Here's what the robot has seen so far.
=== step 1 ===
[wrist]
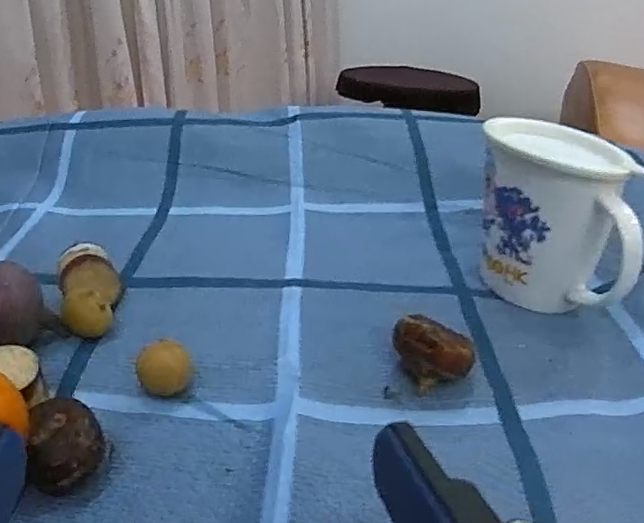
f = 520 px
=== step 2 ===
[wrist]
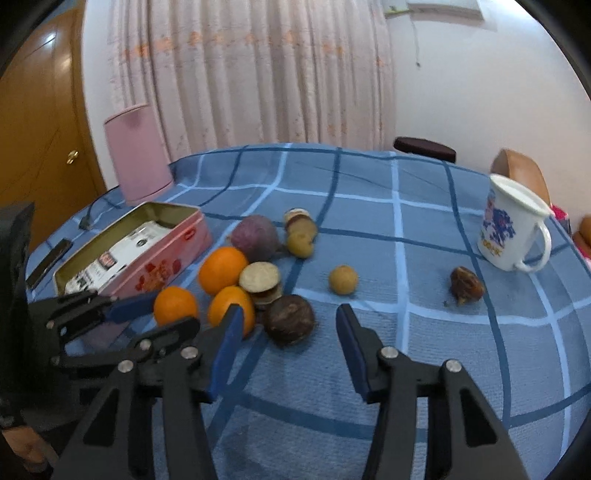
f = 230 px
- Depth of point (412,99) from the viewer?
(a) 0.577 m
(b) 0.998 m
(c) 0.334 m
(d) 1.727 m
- d
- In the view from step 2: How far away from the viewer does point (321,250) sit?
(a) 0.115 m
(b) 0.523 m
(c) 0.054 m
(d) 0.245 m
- d
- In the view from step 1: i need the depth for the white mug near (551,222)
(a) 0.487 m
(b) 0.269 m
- b
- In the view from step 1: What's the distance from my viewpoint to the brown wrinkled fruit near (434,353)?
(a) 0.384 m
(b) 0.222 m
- b
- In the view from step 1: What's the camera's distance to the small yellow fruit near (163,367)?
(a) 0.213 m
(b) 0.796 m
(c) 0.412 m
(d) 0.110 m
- a
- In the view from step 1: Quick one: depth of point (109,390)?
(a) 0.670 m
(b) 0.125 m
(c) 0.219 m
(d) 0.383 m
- c
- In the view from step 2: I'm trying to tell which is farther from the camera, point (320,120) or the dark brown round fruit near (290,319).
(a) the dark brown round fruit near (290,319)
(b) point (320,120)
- b
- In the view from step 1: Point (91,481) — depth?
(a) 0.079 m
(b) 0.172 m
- b
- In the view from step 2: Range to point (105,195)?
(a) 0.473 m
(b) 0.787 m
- a
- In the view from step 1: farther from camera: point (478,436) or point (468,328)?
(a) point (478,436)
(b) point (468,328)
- b
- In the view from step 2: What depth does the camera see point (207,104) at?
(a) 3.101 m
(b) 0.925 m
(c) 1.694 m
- b
